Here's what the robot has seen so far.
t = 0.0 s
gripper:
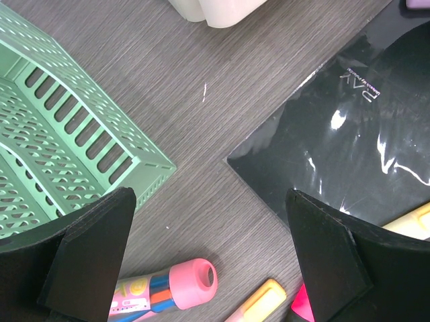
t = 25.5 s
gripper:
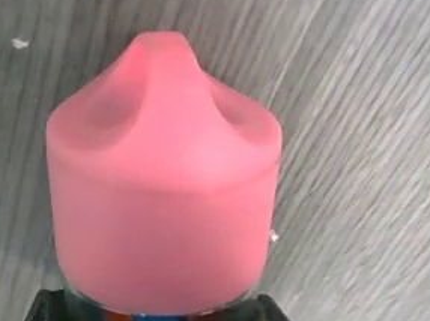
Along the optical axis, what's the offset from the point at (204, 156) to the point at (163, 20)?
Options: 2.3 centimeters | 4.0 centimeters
2.3 centimeters
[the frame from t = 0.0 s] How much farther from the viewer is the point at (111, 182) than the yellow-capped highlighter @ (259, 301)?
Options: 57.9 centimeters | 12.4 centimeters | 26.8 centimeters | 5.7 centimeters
5.7 centimeters
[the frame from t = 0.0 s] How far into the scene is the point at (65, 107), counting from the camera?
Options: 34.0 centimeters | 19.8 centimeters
34.0 centimeters
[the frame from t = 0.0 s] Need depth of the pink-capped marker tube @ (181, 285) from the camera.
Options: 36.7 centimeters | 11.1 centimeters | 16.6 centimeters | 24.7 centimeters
24.7 centimeters
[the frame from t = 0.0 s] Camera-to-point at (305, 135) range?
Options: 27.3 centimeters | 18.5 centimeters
27.3 centimeters
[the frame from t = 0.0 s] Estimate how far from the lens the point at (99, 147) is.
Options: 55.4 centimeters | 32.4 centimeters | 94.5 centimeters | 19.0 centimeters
32.4 centimeters
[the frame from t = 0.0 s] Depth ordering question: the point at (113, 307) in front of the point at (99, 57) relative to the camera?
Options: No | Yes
Yes
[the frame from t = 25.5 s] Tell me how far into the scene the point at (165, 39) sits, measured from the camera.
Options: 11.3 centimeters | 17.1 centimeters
11.3 centimeters
